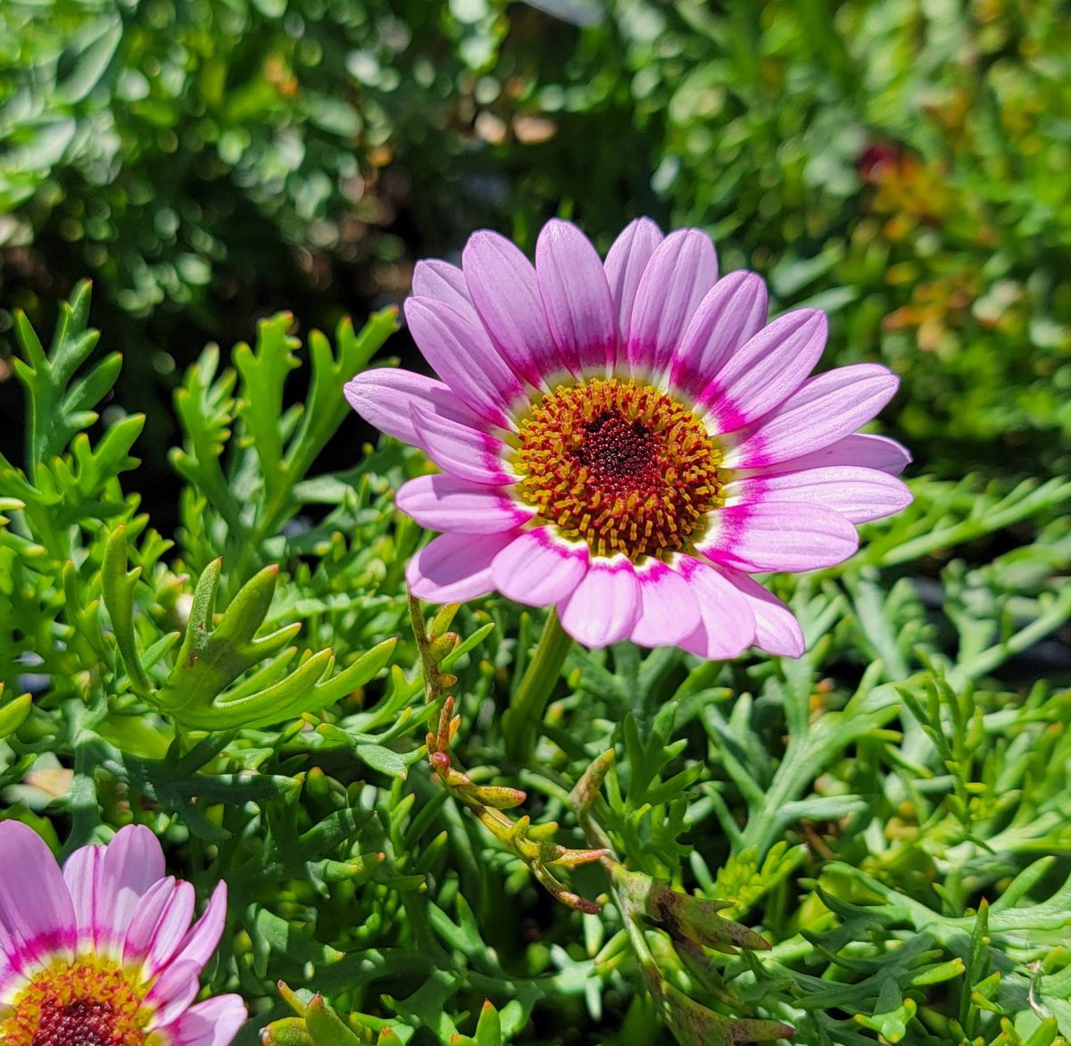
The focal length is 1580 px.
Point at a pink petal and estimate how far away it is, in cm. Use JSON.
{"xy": [826, 492], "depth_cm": 14.8}
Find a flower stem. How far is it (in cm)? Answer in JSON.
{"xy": [535, 691], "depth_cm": 16.3}
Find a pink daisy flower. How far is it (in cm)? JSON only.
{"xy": [628, 437], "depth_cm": 16.4}
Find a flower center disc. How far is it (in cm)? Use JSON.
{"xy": [619, 468], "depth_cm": 16.0}
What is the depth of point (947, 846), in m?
0.18
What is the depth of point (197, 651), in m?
0.14
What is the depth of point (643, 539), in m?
0.15
